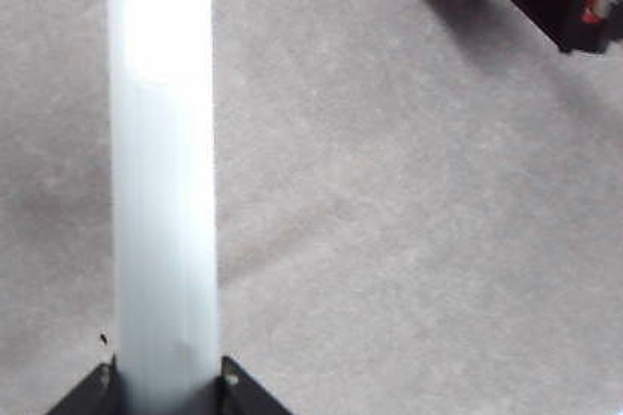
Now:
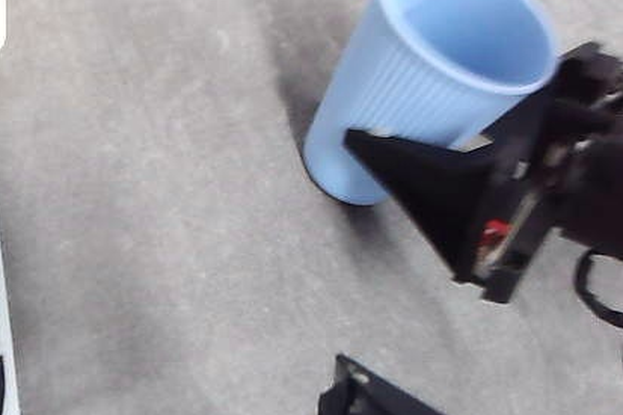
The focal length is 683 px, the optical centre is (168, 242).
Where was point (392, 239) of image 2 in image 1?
[494, 20]
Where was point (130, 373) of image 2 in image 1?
[266, 186]
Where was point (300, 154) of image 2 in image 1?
out of view
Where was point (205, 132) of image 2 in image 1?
out of view
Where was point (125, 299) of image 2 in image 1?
[249, 127]
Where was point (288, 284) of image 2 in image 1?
[396, 84]
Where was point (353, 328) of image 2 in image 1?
[466, 110]
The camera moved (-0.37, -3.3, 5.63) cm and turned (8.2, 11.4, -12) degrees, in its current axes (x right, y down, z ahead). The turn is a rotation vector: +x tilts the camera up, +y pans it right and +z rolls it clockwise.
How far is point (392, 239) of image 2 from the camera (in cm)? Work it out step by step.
Same point in image 1: (494, 20)
Lens distortion: small
Corrected for the turn = (494, 20) rotated by (-8.2, -11.4, 12) degrees = (359, 187)
Parallax in y = 187 − 239 = -52 px
Pixels from centre = 187 − 242 = -55 px
Depth = (focal length × move down − pixels from centre × move ahead) ÷ parallax = (683 × (-3.3) − (-55) × 5.63) ÷ (-52) = (-2253.9 − (-309.65)) ÷ (-52) = -1944.25 ÷ (-52) = 37.4 cm
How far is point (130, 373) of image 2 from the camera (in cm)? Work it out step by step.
Same point in image 1: (266, 186)
Lens distortion: small
Corrected for the turn = (266, 186) rotated by (-8.2, -11.4, 12) degrees = (129, 291)
Parallax in y = 291 − 373 = -82 px
Pixels from centre = 291 − 242 = 49 px
Depth = (focal length × move down − pixels from centre × move ahead) ÷ parallax = (683 × (-3.3) − 49 × 5.63) ÷ (-82) = (-2253.9 − 275.87) ÷ (-82) = -2529.77 ÷ (-82) = 30.9 cm
